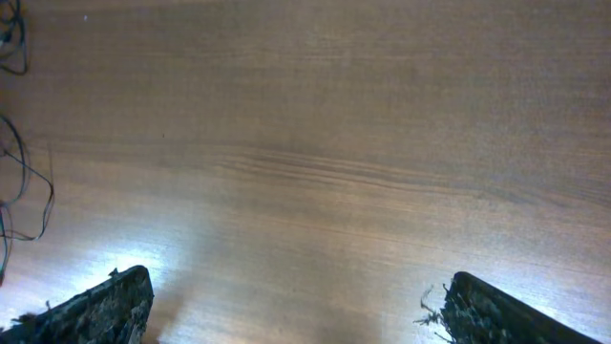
Query: depth of the spot at column 379, row 266
In inches, please. Answer in JSON.
Result: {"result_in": 16.8}
Query: How far off is the spot at column 85, row 97 from whoever took this picture (inches)? Answer in JSON.
Result: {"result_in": 22.4}
Query: Tell me the distance from the viewpoint to the spot at column 482, row 248. In inches, please. Answer in JSON.
Result: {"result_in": 15.5}
Query: Which has the lower depth value, the spot at column 470, row 204 or the spot at column 204, row 104? Answer in JSON.
Result: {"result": "spot at column 470, row 204"}
Query: For this image, is the camera closer to the spot at column 126, row 276 or not, when compared with the spot at column 347, row 63? Answer in JSON.
Result: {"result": true}
Query: Let me check the distance from the spot at column 482, row 248 to the spot at column 379, row 266. In inches, please. Answer in JSON.
Result: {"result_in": 5.2}
